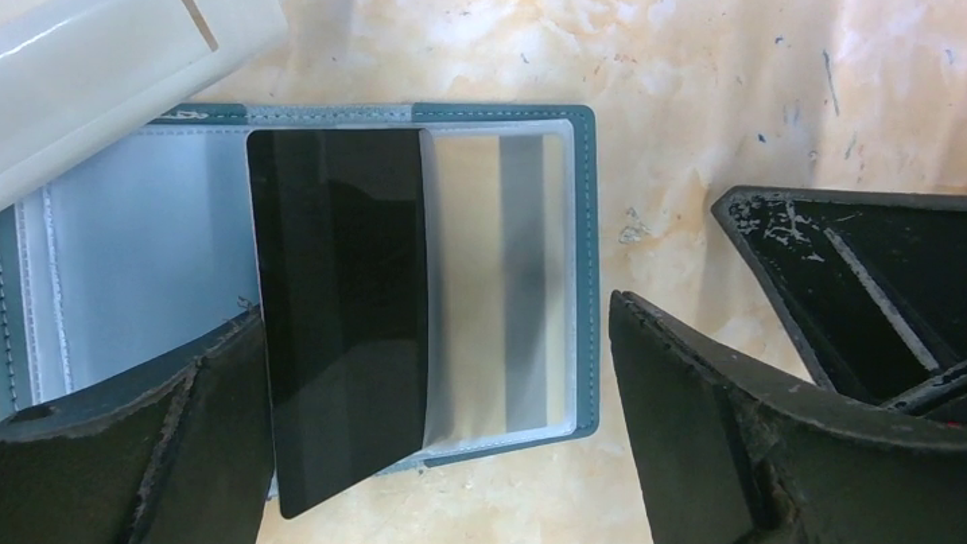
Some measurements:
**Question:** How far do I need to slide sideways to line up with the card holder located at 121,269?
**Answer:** Something like 8.0cm to the left.

